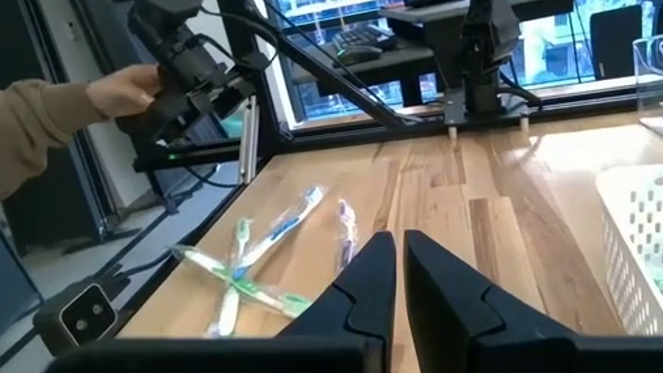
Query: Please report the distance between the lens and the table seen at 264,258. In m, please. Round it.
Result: Roughly 0.45 m.
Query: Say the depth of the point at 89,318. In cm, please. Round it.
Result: Roughly 37 cm.
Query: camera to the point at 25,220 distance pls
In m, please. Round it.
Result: Roughly 2.52 m.
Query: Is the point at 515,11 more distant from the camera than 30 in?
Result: Yes.
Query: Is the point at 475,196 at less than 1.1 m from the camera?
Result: Yes.
